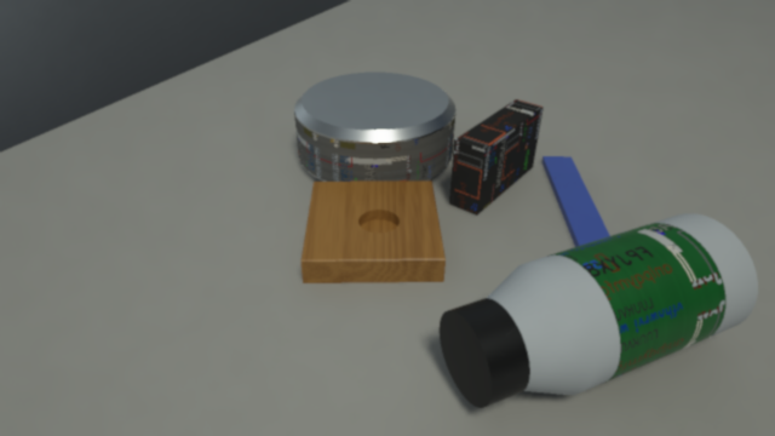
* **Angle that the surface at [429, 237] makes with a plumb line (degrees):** 90
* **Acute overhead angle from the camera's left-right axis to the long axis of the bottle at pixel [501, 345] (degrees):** 25
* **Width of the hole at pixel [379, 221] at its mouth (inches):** 0.7
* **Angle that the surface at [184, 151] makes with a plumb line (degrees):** 90
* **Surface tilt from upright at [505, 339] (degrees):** 57
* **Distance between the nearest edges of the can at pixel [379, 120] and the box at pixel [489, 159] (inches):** 0.6
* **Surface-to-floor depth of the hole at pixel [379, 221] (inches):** 0.2
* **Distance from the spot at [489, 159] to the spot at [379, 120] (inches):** 2.3
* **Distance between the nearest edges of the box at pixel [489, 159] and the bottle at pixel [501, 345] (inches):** 2.6
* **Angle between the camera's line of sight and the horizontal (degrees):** 35
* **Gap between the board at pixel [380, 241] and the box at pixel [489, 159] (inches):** 0.3
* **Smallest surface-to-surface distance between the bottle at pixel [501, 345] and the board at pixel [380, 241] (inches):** 1.3
